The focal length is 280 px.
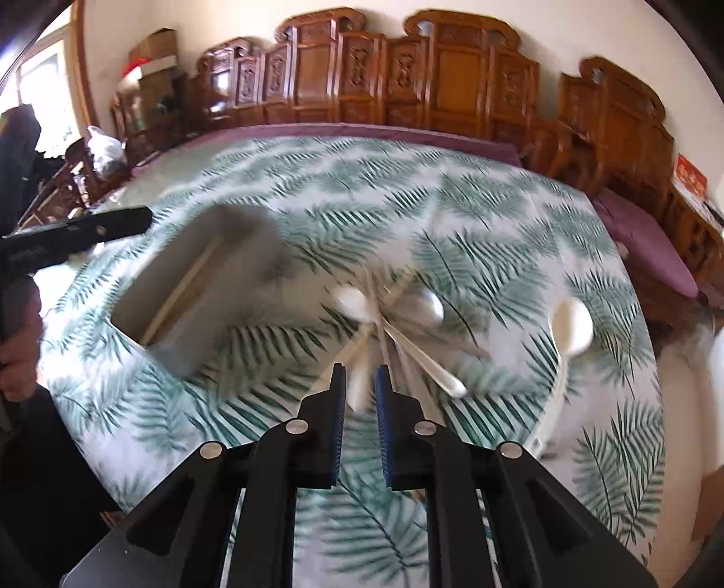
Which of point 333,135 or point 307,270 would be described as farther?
point 333,135

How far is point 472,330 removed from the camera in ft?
0.815

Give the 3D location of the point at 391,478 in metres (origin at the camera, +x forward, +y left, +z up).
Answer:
(0.064, -0.008, -0.046)

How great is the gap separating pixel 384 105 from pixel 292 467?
1.381 meters

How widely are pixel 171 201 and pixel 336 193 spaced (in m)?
0.377

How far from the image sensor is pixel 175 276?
29.3cm

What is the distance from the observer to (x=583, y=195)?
0.467 meters

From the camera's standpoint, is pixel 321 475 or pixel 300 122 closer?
pixel 321 475

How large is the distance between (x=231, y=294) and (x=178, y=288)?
0.106 meters

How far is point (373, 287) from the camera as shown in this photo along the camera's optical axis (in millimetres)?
286

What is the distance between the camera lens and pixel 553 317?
23.3 cm

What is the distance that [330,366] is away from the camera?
0.755 ft

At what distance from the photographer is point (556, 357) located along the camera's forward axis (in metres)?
0.223

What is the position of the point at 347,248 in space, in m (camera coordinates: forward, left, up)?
(0.328, 0.016, 0.067)

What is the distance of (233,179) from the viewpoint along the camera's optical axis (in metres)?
0.497

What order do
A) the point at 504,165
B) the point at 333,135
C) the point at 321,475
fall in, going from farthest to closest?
the point at 333,135 > the point at 504,165 > the point at 321,475

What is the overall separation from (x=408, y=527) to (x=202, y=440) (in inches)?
6.80

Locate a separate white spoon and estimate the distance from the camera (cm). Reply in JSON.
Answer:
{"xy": [568, 335], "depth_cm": 22.5}
